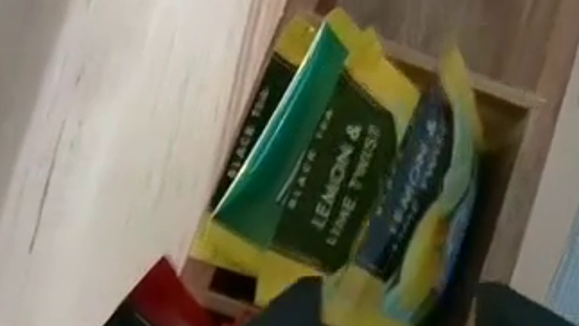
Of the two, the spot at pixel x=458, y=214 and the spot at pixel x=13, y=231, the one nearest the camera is the spot at pixel x=458, y=214.
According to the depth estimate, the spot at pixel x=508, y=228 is 14 centimetres from the camera.
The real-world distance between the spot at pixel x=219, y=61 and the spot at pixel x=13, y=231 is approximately 9 centimetres.
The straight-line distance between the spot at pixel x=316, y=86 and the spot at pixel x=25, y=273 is 12 centimetres.
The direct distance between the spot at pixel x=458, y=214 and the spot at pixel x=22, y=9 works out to 16 centimetres.
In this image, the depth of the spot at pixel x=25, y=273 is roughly 19 centimetres.
